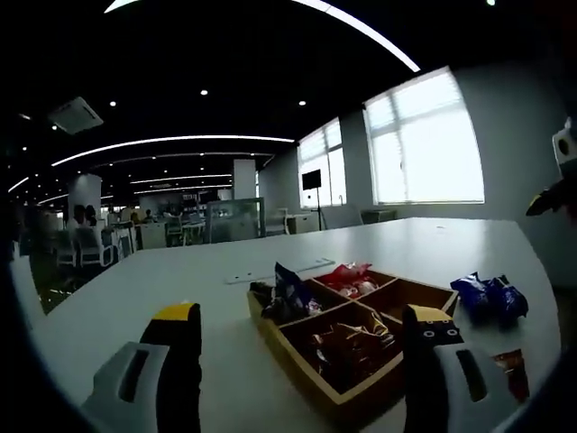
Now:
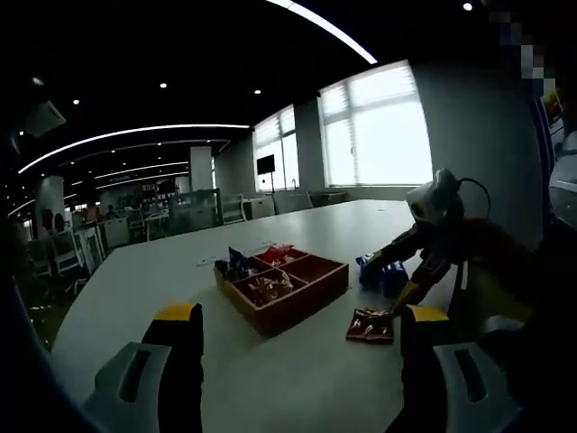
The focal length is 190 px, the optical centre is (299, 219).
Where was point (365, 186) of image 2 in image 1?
[415, 203]
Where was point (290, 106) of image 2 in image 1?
[336, 120]
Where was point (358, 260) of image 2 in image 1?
[455, 284]
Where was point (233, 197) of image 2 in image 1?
[277, 211]
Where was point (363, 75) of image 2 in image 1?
[408, 84]
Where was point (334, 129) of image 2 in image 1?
[382, 142]
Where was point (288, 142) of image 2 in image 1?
[335, 157]
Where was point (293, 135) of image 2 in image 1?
[340, 150]
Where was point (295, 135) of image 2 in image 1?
[341, 150]
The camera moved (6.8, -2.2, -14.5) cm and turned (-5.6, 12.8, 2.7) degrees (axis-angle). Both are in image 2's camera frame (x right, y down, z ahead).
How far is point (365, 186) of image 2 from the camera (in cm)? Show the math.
Match in image 1: (415, 203)
Lens distortion: too large to triangulate
Estimated depth ≈ 256.0 cm
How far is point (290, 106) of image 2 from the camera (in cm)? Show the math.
Match in image 1: (336, 120)
Lens distortion: too large to triangulate
Estimated depth ≈ 338.7 cm
